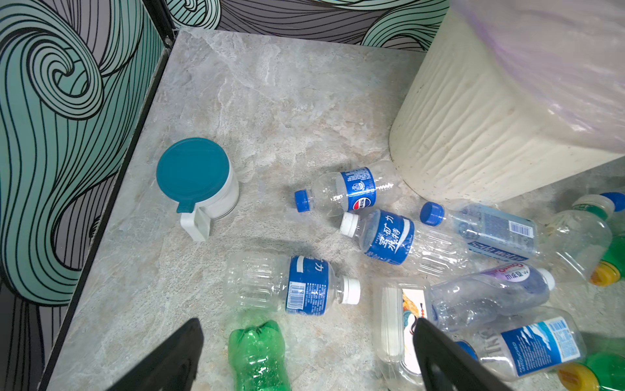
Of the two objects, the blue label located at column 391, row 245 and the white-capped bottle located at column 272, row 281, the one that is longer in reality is the white-capped bottle.
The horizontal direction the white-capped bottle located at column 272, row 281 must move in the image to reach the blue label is right.
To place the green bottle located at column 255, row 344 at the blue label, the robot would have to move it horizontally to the right in the image.
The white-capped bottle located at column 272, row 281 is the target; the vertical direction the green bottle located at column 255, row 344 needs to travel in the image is up.
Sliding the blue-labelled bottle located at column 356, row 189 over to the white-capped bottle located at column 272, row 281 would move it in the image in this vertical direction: down.
